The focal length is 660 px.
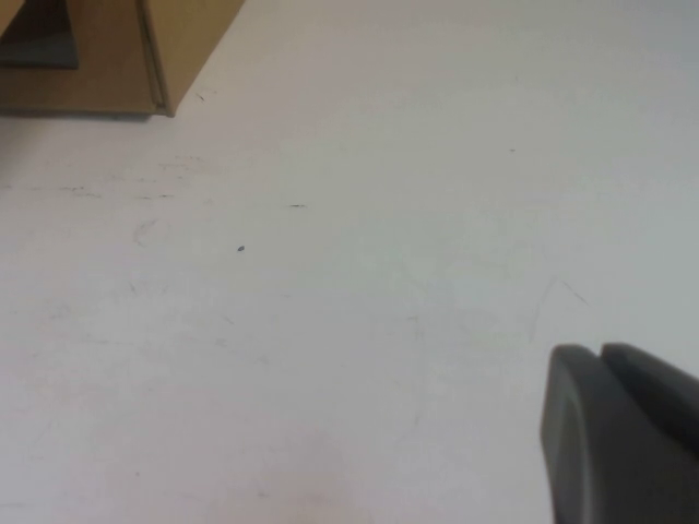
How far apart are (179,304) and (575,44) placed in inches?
18.32

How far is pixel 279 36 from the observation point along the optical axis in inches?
24.46

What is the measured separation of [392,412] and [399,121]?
10.65 inches

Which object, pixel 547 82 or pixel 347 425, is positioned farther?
pixel 547 82

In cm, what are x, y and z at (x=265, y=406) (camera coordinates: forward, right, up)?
(29.9, -3.4, -6.2)

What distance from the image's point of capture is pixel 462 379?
1.028 feet

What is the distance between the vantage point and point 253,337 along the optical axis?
331 mm

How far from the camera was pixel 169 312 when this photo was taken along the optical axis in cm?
34.3

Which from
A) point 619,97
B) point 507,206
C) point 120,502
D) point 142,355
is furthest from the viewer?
point 619,97

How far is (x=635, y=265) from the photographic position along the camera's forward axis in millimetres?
378

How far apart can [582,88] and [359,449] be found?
15.65 inches

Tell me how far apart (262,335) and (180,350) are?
40mm

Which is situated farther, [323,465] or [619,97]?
[619,97]

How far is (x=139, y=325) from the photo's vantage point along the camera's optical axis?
1.103 ft

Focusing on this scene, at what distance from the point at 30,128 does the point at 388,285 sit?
0.987ft

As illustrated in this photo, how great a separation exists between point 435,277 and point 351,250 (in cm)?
5.2

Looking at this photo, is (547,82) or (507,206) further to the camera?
(547,82)

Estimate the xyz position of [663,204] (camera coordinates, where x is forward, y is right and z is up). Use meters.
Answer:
(0.424, 0.206, 0.041)

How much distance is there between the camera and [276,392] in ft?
1.002

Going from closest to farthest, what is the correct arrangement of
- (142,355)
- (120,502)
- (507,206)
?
1. (120,502)
2. (142,355)
3. (507,206)

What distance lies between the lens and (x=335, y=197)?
425 mm

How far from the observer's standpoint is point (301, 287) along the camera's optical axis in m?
0.360

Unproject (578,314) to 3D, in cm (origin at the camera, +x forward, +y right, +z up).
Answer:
(34.8, 12.4, -2.4)
